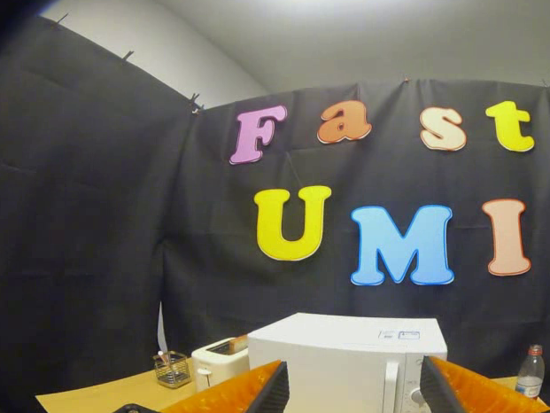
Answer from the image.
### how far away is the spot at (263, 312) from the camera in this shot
approx. 1.01 m

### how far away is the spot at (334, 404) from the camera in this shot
approx. 0.43 m

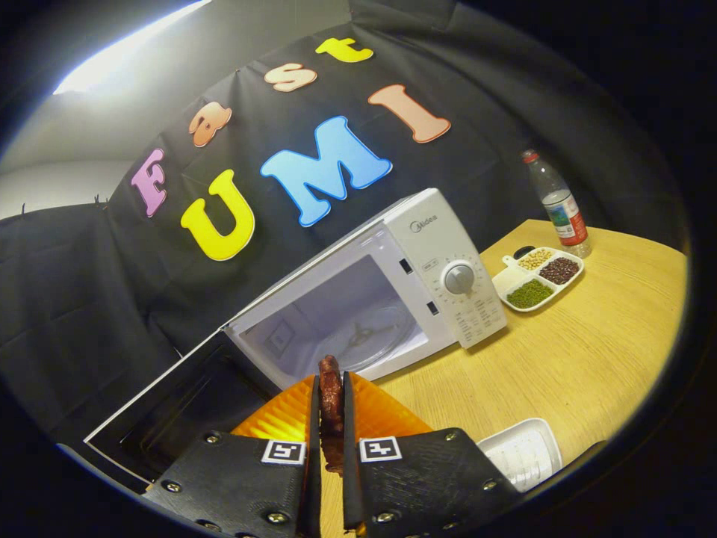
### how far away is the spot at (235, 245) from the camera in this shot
approx. 0.76 m

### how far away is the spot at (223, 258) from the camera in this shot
approx. 0.77 m

